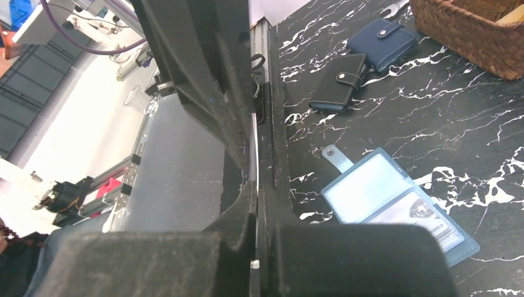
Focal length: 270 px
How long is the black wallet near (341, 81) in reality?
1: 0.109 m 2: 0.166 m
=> 1: 0.109 m
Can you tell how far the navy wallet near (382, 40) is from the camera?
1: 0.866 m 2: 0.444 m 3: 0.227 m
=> 2: 0.444 m
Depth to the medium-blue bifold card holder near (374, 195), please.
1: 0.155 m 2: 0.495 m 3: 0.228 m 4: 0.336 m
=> 4: 0.336 m
